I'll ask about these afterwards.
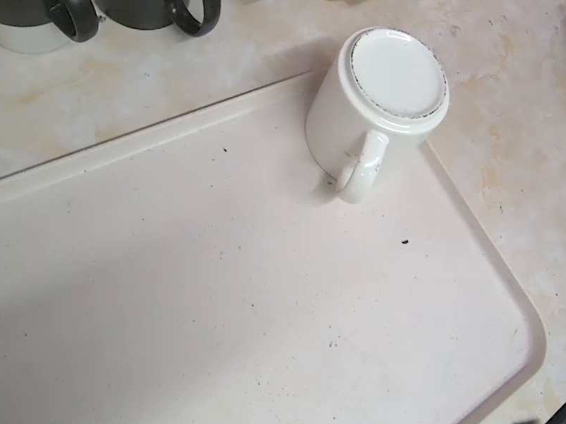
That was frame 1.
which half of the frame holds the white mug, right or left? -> right
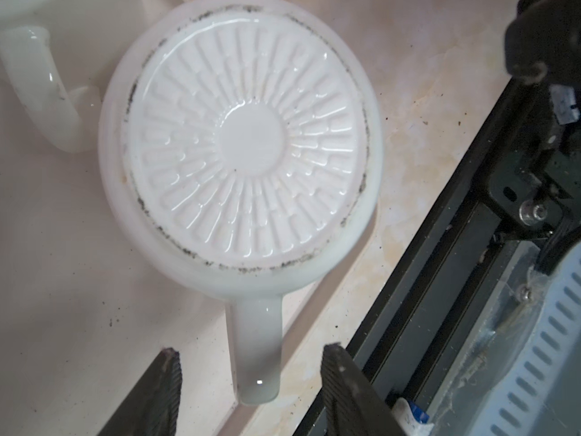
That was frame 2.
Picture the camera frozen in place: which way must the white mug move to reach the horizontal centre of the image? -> right
